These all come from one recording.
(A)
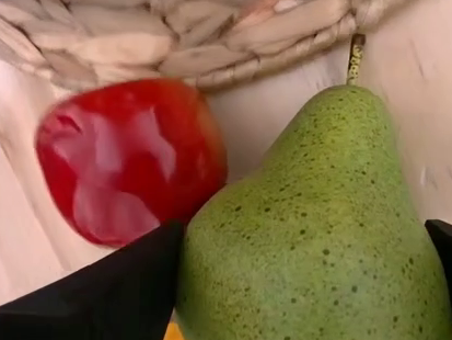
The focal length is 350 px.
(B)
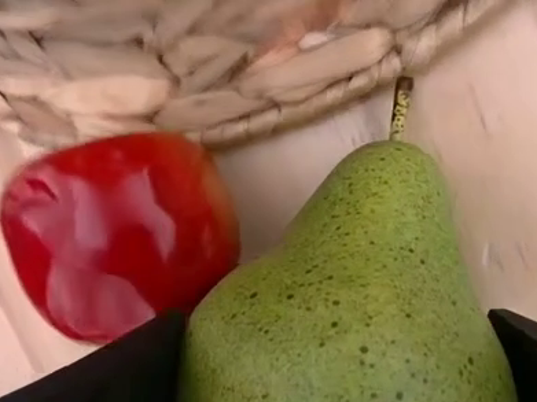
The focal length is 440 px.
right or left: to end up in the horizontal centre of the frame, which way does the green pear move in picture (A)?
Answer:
left
